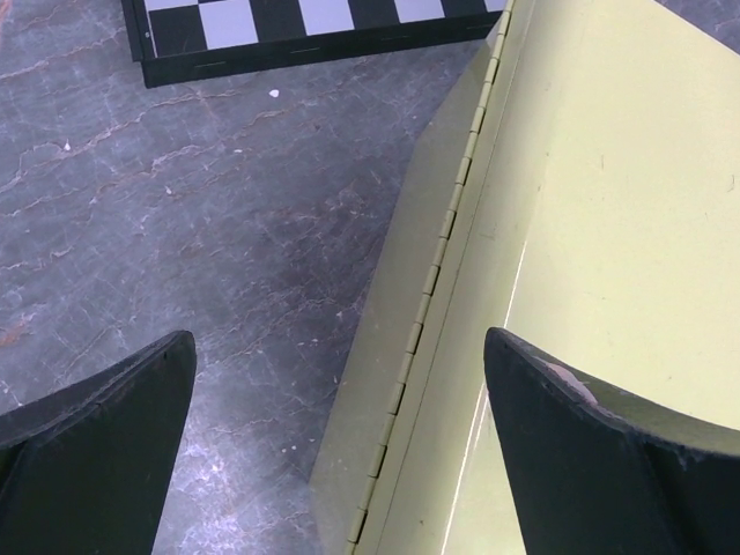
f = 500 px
What's the distance to the spot at pixel (215, 525) from the camera position in mm? No need to be exact. Looks like 337 mm.
Measure the spot at pixel (708, 377) to the spot at pixel (703, 320), straight line. (Unit: mm) No need to be exact. Just about 24 mm.
Is the spot at pixel (698, 261) in front of the spot at pixel (115, 125), as seen from the camera? yes
